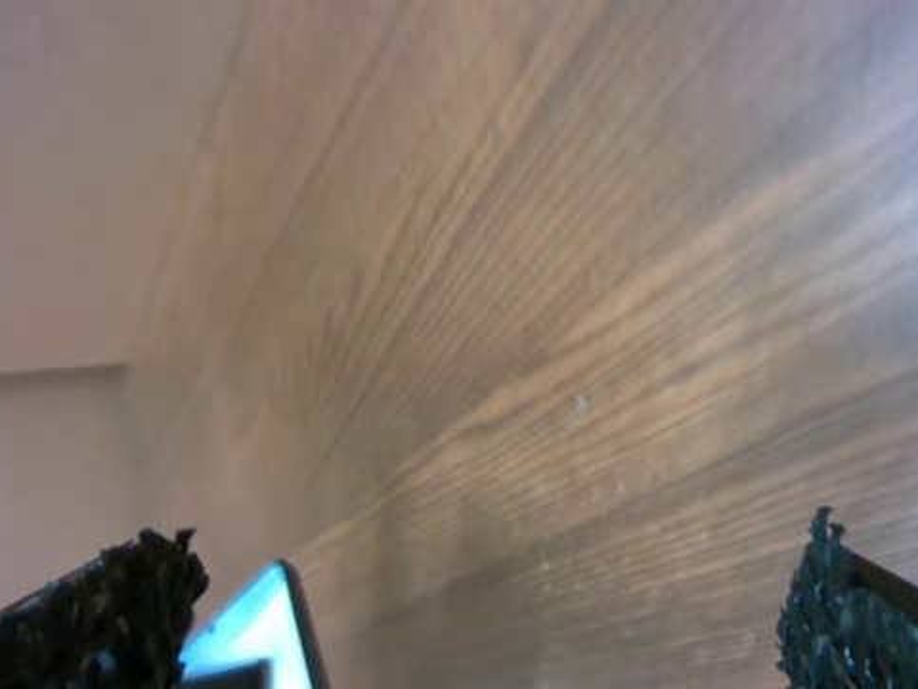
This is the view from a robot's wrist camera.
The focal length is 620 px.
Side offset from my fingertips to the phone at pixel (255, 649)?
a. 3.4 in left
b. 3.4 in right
a
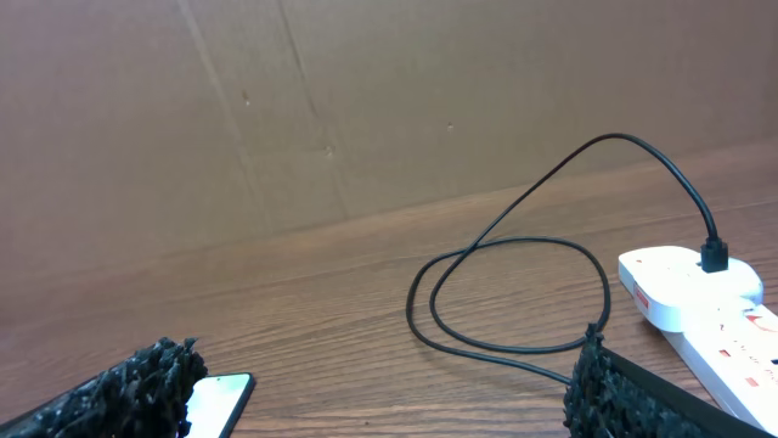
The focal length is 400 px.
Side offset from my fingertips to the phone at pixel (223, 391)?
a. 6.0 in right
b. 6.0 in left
b
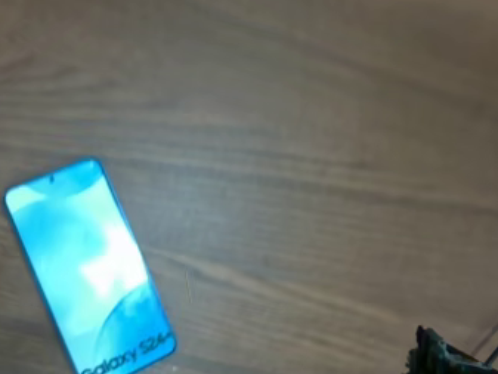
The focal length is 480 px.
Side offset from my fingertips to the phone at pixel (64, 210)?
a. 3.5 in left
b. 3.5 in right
a
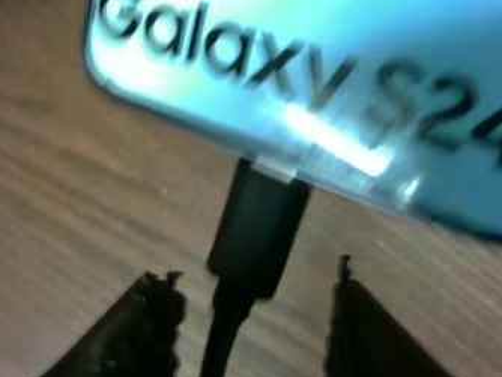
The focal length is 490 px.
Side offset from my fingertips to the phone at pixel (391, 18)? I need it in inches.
0.6 in right.
